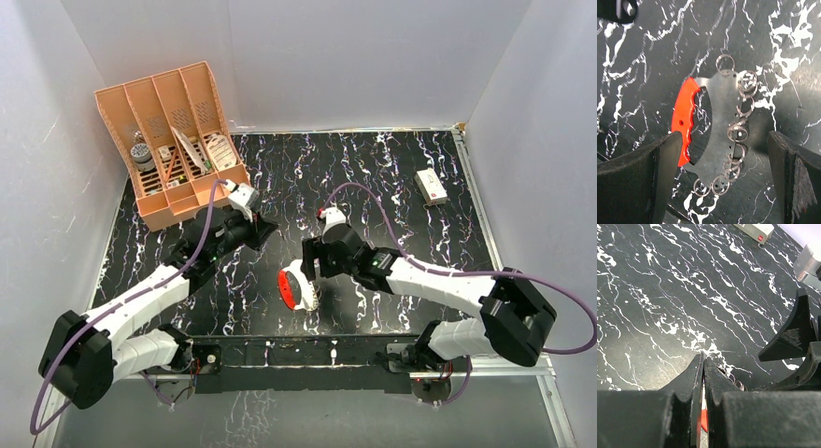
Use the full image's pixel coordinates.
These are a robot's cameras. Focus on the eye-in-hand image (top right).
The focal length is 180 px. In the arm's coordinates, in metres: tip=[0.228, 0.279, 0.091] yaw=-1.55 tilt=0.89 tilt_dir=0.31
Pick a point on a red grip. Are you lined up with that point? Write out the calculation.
Red grip: at (685, 116)
Spot straight below the gripper: (746, 125)
Gap right in the picture ~ -0.080 m
Gap up in the picture ~ 0.009 m
Picture right, in the arm's axes = (cos(yaw), sin(yaw)) = (cos(-1.55), sin(-1.55)) = (0.021, -1.000)
Picture up, in the arm's axes = (-sin(yaw), cos(yaw)) = (1.000, 0.021)
Move = gap right * picture right + gap up * picture up = -0.080 * (0.021, -1.000) + 0.009 * (1.000, 0.021) = (0.007, 0.080) m
Target = tip + move = (0.228, 0.279) + (0.007, 0.080) = (0.235, 0.359) m
Length of the move = sqrt(0.007**2 + 0.080**2) = 0.080 m
Lined up (within 0.02 m)? 0.080 >= 0.02, so no
